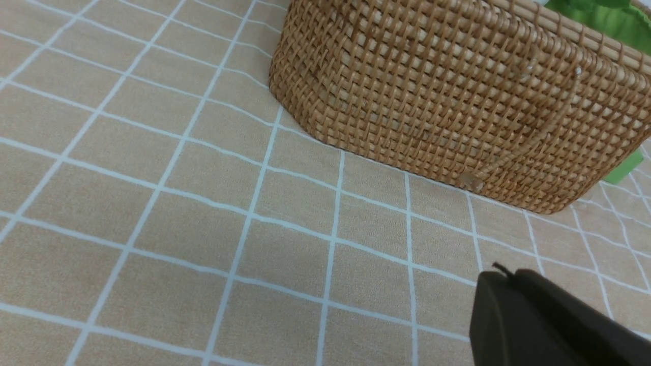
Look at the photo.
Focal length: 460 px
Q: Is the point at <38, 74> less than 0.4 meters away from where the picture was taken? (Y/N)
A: Y
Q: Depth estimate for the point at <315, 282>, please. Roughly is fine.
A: 0.23 meters
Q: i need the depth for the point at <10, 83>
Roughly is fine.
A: 0.25 meters
